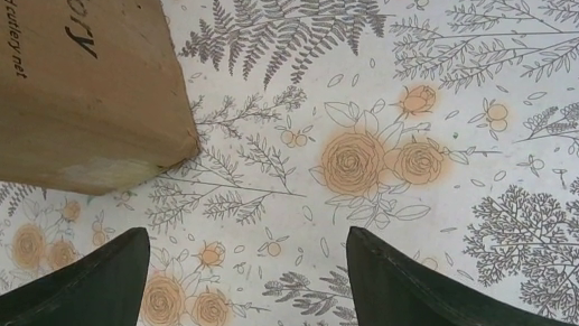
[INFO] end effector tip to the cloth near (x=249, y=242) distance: 0.158 meters
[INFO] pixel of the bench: not found
